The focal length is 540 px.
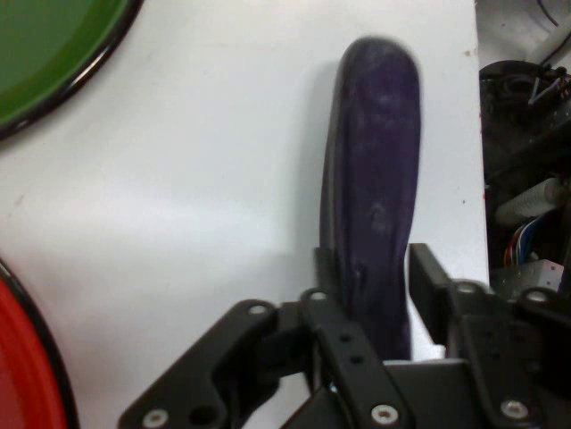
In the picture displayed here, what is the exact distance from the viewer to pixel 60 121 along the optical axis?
9.99 inches

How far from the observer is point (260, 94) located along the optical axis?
0.873 feet

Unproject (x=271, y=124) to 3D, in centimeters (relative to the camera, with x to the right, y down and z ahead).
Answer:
(-0.7, -4.4, 26.4)

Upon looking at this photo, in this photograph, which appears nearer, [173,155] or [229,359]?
[229,359]

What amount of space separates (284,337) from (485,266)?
6.20 inches

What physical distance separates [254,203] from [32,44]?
125mm

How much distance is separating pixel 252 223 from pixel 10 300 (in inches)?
4.16

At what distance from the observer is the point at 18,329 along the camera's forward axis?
0.190m

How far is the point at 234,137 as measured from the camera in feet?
0.855

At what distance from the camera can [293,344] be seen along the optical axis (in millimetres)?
146

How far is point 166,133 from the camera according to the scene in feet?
0.846

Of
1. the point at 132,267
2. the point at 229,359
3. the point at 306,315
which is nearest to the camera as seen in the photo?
the point at 229,359

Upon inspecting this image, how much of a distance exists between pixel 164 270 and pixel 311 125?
99 mm

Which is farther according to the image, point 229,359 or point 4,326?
point 4,326

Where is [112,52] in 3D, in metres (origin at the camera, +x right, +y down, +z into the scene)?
(-0.077, -0.072, 0.241)

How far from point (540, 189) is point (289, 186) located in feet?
1.612

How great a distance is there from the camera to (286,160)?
10.27 inches

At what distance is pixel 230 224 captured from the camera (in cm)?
25.3

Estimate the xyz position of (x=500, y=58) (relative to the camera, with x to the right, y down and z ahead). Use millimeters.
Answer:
(386, -281, 985)

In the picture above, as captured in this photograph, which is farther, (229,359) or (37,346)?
(37,346)

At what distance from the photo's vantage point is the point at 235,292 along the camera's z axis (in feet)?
0.811

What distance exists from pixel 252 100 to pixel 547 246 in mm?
491

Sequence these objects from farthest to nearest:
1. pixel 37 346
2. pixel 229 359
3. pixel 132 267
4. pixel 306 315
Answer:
pixel 132 267
pixel 37 346
pixel 306 315
pixel 229 359
